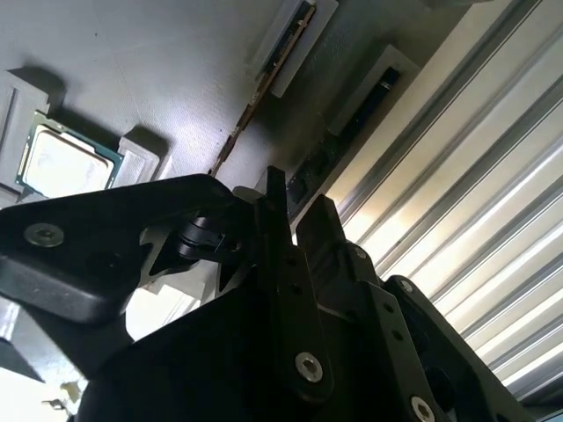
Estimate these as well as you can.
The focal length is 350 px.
Q1. Need depth of the ram at x=273, y=66 from the camera.
Options: 124 mm | 174 mm
A1. 124 mm

Q2. Say the depth of the surface at x=405, y=195.
Options: 173 mm | 97 mm | 556 mm | 310 mm
A2. 173 mm

Q3. Tell me how far into the scene the surface at x=311, y=174 sits, measured from the camera.
Options: 94 mm | 165 mm | 291 mm | 54 mm
A3. 165 mm

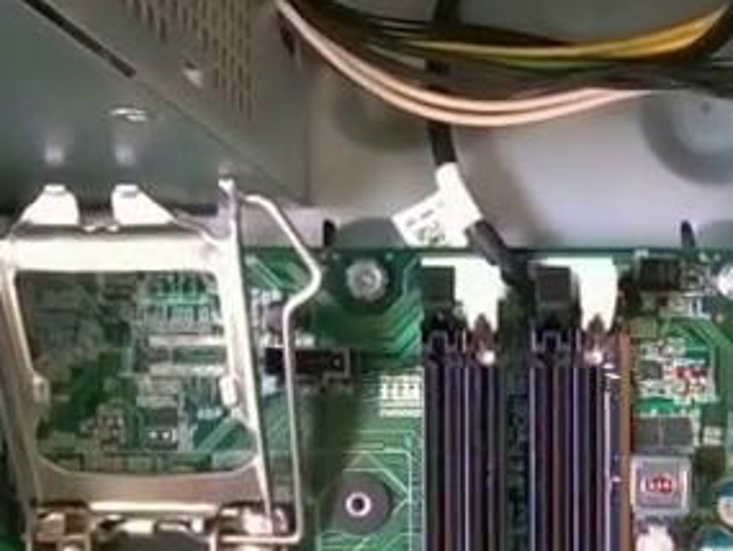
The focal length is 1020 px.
Q4. Need depth of the surface at x=471, y=500 from the camera.
Options: 189 mm | 372 mm
A4. 189 mm

Q5. Say the depth of the surface at x=525, y=276.
Options: 88 mm | 186 mm
A5. 186 mm

Q6. Tell me how far into the scene the surface at x=479, y=204 sits, measured from the camera.
Options: 63 mm | 115 mm | 207 mm | 35 mm
A6. 207 mm

